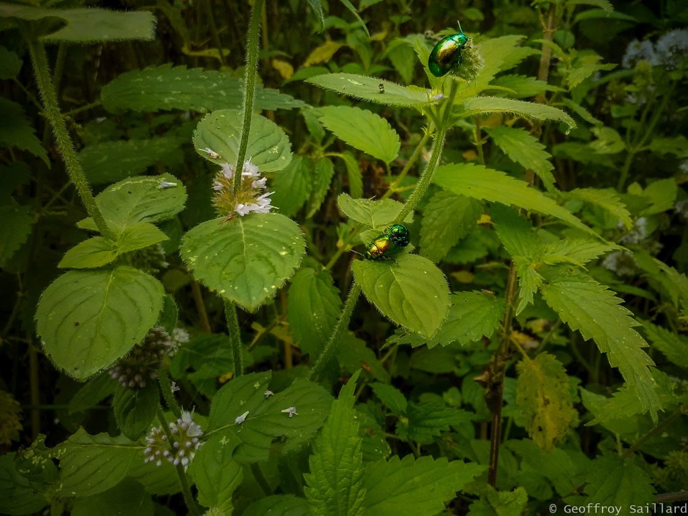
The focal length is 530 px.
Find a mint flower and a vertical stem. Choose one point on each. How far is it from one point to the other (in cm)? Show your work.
Mint flower: at (244, 193), depth ≈ 11.2 cm
Vertical stem: at (64, 137), depth ≈ 10.0 cm
Gap across the image ≈ 3.3 cm
Depth gap = 11.2 - 10.0 = 1.2 cm
Straight-line distance = √(gap across the image² + depth gap²) = √(3.3² + 1.2²) = 3.5 cm
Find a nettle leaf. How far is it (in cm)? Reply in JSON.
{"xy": [185, 91], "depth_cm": 15.5}
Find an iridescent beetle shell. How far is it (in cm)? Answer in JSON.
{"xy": [447, 54], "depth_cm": 10.5}
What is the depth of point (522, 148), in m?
0.155
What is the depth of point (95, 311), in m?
0.092
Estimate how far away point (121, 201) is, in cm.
11.4
